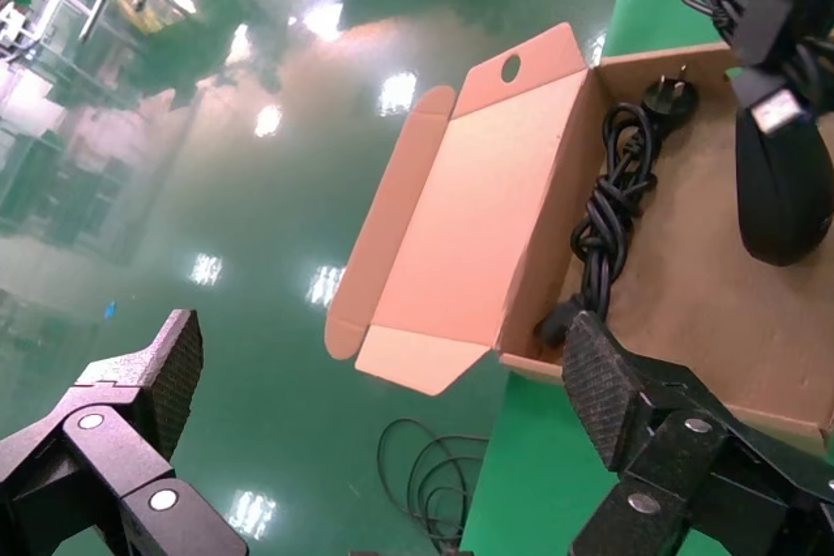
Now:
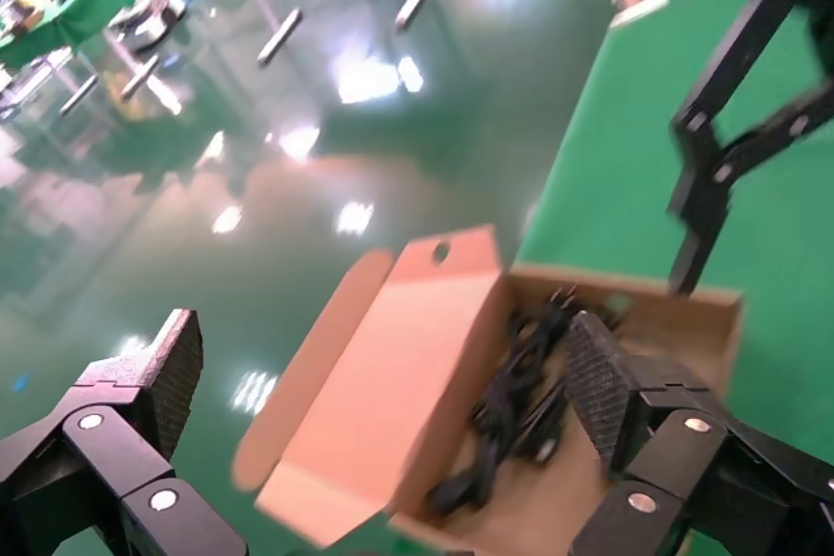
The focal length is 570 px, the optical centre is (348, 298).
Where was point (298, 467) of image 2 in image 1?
[390, 329]
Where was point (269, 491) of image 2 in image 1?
[366, 355]
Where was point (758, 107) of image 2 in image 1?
out of view
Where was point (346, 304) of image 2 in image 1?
[412, 152]
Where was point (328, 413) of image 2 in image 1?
[413, 267]
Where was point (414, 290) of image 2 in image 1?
[487, 115]
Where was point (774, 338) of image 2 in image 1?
out of view
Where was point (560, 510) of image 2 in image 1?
[693, 319]
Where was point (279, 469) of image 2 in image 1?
[372, 333]
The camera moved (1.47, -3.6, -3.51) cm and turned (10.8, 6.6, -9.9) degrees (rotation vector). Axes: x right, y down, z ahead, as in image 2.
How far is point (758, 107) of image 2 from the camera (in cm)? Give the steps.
In image 1: out of view, so can't triangulate
Estimated depth ≈ 55.3 cm
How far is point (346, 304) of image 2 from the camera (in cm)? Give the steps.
In image 1: (412, 152)
Lens distortion: small
With the camera's turn undone = (412, 152) rotated by (-10.8, -6.6, 9.9) degrees = (360, 270)
Parallax in y = 270 - 304 = -34 px
Pixels from centre = 270 - 298 = -28 px
Depth = (focal length * move down - pixels from centre * move ahead) / parallax = (570 * (-3.6) - (-28) * (-3.51)) / (-34) = (-2052 - 98.28) / (-34) = -2150.28 / (-34) = 63.2 cm
